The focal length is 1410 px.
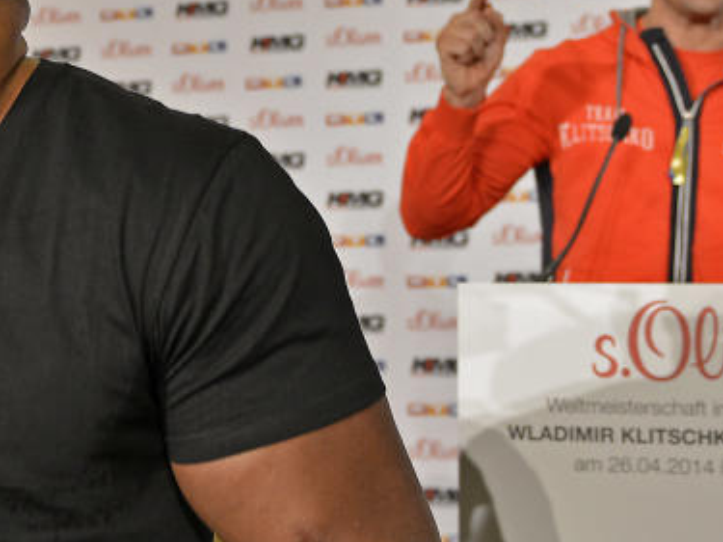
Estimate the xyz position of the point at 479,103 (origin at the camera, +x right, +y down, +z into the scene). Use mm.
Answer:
(231, -333, 2802)

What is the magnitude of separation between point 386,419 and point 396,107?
147 inches

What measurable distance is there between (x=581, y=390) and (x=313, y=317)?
3.61 feet

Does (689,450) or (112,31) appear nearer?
(689,450)

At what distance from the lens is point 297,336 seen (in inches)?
43.8

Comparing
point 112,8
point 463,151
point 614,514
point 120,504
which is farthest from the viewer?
point 112,8

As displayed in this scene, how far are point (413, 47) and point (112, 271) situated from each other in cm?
381

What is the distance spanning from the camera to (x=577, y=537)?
211cm

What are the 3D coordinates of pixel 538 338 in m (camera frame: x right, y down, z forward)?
(0.27, 0.10, 2.17)

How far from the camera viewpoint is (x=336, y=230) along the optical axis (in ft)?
15.8

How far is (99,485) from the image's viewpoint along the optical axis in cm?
112

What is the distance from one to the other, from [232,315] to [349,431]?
0.13 meters

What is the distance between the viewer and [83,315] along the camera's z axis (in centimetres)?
113

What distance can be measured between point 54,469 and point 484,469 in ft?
3.70

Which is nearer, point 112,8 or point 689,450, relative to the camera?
point 689,450

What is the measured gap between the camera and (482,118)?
10.5ft

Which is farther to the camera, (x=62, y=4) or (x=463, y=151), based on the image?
(x=62, y=4)

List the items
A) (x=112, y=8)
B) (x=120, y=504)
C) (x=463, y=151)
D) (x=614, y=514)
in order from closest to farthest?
(x=120, y=504)
(x=614, y=514)
(x=463, y=151)
(x=112, y=8)

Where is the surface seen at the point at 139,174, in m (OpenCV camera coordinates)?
(-0.19, -0.08, 1.17)

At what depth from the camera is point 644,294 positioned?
2170 mm

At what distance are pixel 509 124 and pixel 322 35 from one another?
179 cm

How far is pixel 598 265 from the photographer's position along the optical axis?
10.3 ft

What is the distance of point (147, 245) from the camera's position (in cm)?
113
